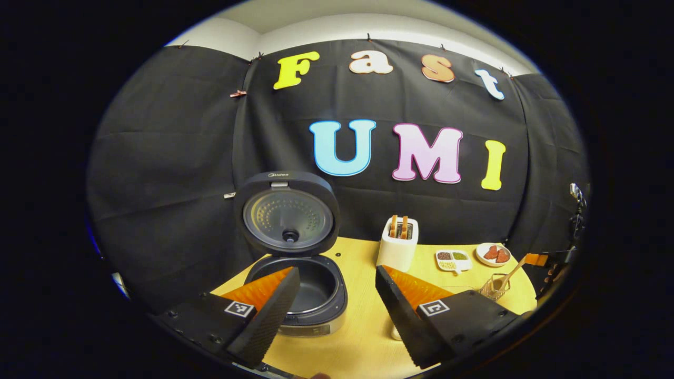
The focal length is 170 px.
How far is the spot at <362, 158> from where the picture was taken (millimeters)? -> 775 mm
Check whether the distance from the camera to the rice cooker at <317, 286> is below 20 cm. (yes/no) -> no
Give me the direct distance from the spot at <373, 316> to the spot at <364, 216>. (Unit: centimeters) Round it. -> 55 cm
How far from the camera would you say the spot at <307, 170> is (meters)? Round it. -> 0.87 m
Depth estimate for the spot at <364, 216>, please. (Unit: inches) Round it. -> 32 in
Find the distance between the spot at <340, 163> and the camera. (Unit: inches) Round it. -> 32 in
